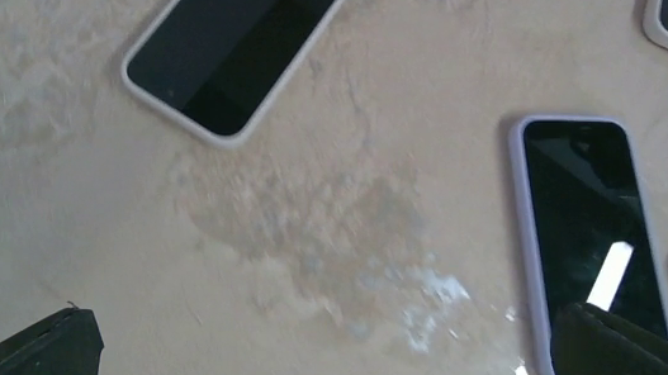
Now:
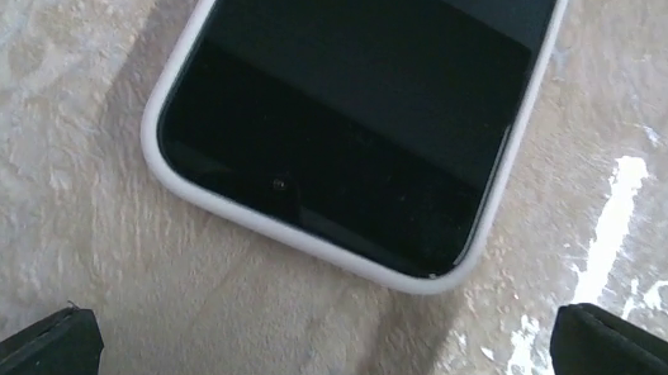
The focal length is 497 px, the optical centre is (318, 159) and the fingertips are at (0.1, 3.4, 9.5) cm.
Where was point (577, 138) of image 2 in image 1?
[317, 103]
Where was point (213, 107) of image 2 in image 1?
[151, 61]
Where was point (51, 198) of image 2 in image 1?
[82, 89]
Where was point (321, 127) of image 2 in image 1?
[192, 75]
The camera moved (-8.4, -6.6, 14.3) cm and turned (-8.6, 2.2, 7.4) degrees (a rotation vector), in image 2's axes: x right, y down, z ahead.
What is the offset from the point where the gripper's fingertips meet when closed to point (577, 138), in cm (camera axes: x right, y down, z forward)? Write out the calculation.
Same point in image 1: (317, 103)
Lens distortion: small
Corrected for the turn = (317, 103) rotated by (8.6, -2.2, -7.4) degrees = (285, 28)
Disparity in x = 285 - 577 = -292 px
Pixels from centre = 285 - 318 = -33 px
Depth = (focal length * move right - pixels from centre * move ahead) / disparity = (497 * (-8.4) - (-33) * 14.3) / (-292) = (-4174.8 - (-471.9)) / (-292) = -3702.9 / (-292) = 12.7 cm
Right of the camera = (x - centre x) * depth / focal length = (577 - 318) * 12.7 / 497 = 6.6 cm
Down from the camera = (y - centre y) * depth / focal length = (138 - 159) * 12.7 / 497 = -0.5 cm
Offset = (right, down, depth) - fingertips = (6.6, -0.5, 12.7) - (0.1, 3.4, 9.5) = (6.5, -3.9, 3.2) cm
Would closing now pinch that exact spot? no
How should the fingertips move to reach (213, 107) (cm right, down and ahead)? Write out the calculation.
Same point in image 1: (151, 61)
Lens distortion: small
Corrected for the turn = (151, 61) rotated by (8.6, -2.2, -7.4) degrees = (106, 4)
Disparity in x = 106 - 213 = -107 px
Pixels from centre = 106 - 318 = -212 px
Depth = (focal length * move right - pixels from centre * move ahead) / disparity = (497 * (-8.4) - (-212) * 14.3) / (-107) = (-4174.8 - (-3031.6)) / (-107) = -1143.2 / (-107) = 10.7 cm
Right of the camera = (x - centre x) * depth / focal length = (213 - 318) * 10.7 / 497 = -2.3 cm
Down from the camera = (y - centre y) * depth / focal length = (107 - 159) * 10.7 / 497 = -1.1 cm
Offset = (right, down, depth) - fingertips = (-2.3, -1.1, 10.7) - (0.1, 3.4, 9.5) = (-2.4, -4.5, 1.2) cm
Would closing now pinch that exact spot? no
